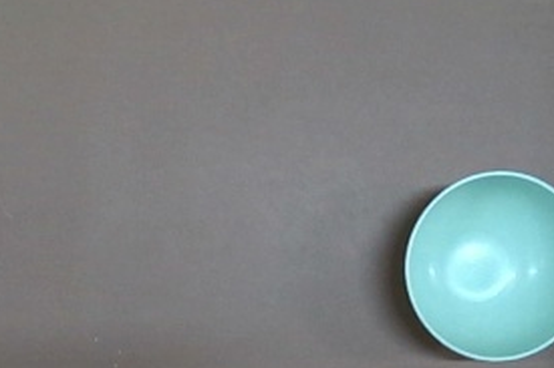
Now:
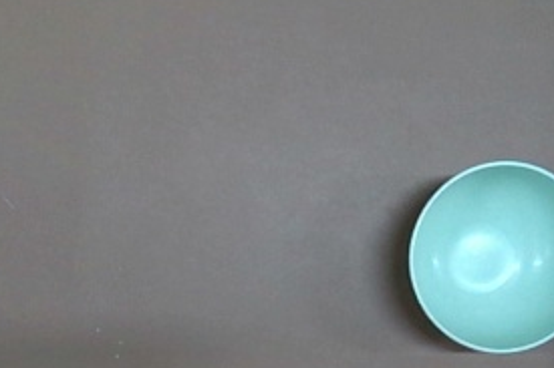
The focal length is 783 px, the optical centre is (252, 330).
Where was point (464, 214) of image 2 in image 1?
[459, 223]
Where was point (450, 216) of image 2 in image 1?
[445, 225]
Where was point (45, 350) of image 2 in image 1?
[44, 360]
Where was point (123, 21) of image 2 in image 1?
[122, 33]
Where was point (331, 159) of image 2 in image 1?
[327, 170]
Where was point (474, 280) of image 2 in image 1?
[470, 289]
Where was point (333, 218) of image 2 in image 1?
[330, 227]
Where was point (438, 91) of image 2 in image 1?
[433, 102]
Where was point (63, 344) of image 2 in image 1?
[62, 354]
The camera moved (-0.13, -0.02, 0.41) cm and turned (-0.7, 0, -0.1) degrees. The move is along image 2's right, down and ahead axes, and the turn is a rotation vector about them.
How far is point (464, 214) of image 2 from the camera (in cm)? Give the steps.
In image 1: (459, 223)
Lens distortion: small
With the camera's turn undone = (459, 223) rotated by (0.7, 0, 0.1) degrees = (460, 214)
Disparity in x = 460 − 464 = -4 px, too small to triangulate
Depth by eye ≈ 57.1 cm
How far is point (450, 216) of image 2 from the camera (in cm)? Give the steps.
In image 1: (445, 225)
Lens distortion: small
With the camera's turn undone = (445, 225) rotated by (0.7, 0, 0.1) degrees = (446, 216)
Disparity in x = 446 − 450 = -4 px, too small to triangulate
Depth by eye ≈ 56.8 cm
